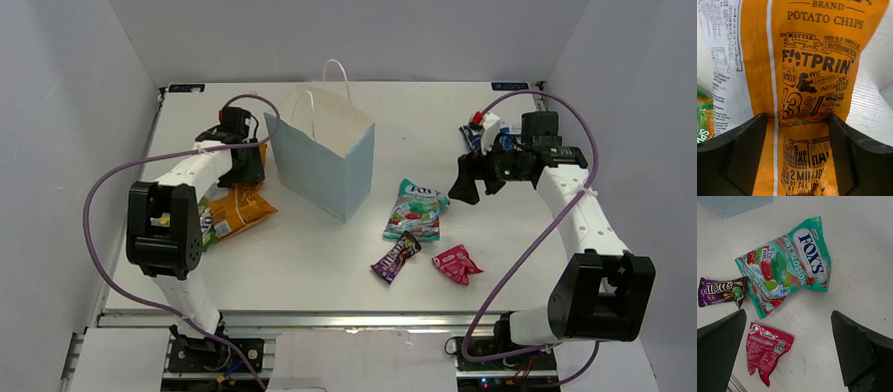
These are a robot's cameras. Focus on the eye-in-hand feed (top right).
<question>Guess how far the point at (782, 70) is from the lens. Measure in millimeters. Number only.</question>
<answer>117</answer>
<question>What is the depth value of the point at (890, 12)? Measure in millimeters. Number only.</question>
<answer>147</answer>
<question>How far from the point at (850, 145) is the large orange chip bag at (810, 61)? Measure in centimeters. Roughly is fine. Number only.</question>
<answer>6</answer>
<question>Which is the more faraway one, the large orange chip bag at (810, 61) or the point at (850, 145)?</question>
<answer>large orange chip bag at (810, 61)</answer>
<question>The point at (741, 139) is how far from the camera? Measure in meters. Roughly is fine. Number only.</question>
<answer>0.09</answer>
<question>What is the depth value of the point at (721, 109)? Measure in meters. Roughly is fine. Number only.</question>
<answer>0.15</answer>
